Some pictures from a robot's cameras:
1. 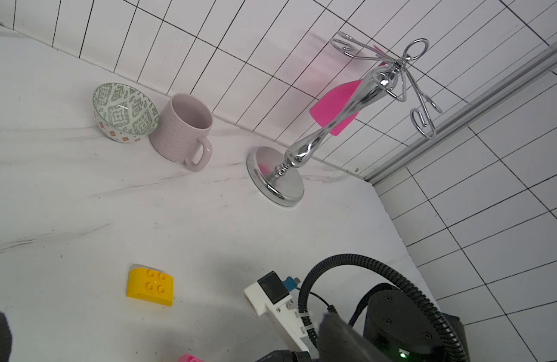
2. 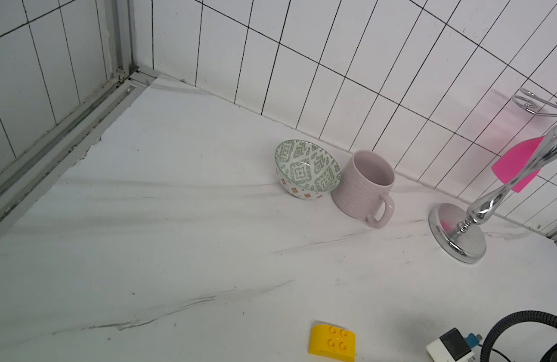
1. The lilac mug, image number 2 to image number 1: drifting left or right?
Left
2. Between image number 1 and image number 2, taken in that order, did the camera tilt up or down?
Up
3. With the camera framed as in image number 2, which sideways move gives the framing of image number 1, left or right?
Right
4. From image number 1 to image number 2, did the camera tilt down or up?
Up
